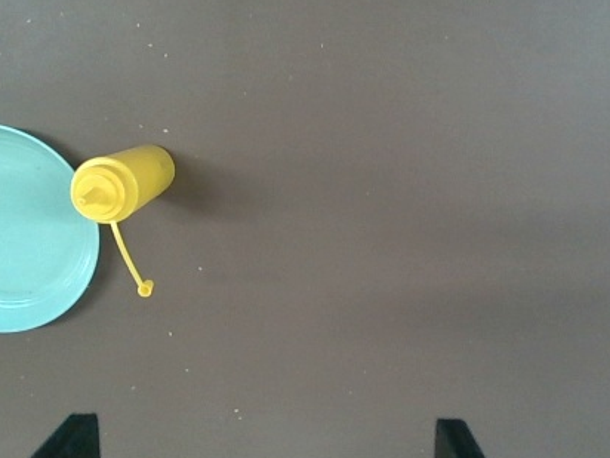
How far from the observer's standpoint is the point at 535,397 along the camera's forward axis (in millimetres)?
603

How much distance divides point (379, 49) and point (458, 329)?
0.942 ft

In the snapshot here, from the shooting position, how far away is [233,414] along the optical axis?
1.971 ft

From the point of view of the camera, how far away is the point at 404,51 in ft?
1.701

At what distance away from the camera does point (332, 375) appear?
0.592 metres

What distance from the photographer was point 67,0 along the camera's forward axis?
1.654ft

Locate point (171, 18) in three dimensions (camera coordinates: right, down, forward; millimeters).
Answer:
(-119, -188, 509)

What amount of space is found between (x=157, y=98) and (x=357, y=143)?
189 millimetres

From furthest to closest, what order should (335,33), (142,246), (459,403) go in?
(459,403)
(142,246)
(335,33)

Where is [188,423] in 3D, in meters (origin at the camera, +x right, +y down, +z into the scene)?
(-0.122, 0.203, 0.603)

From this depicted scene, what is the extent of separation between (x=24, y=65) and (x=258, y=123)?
0.217 m

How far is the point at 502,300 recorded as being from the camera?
0.576m

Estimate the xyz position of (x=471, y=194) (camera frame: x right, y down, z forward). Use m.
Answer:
(0.161, -0.033, 0.550)

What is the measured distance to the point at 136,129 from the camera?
1.744 feet

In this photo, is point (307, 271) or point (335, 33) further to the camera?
point (307, 271)

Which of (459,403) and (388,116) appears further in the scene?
(459,403)

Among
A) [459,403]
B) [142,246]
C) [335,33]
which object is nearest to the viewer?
[335,33]

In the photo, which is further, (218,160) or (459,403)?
(459,403)

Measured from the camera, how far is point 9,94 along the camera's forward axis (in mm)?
522

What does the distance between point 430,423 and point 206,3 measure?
0.473 metres

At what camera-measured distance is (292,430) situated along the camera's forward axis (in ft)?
1.990

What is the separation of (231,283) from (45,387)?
22.5 cm

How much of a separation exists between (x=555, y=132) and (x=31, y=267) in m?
0.518
